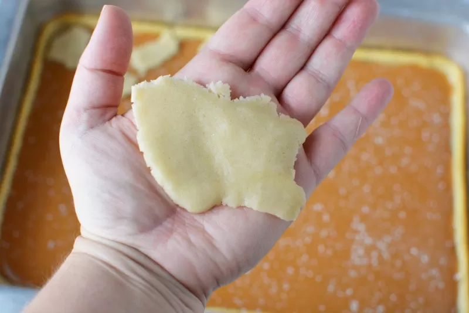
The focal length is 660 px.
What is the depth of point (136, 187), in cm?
28.6
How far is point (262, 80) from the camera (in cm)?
33.5
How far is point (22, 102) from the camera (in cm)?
42.7
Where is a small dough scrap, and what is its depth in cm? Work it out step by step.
Location: (218, 146)
Opposite edges: (131, 99), (303, 192)
Size in the image = √((303 − 131)² + (192 − 99)²) = 196 px
Real size ≈ 8.8 cm
Distance from the camera = focal length × real size ÷ size in the image = 660 × 8.8 ÷ 196 = 29.6 cm
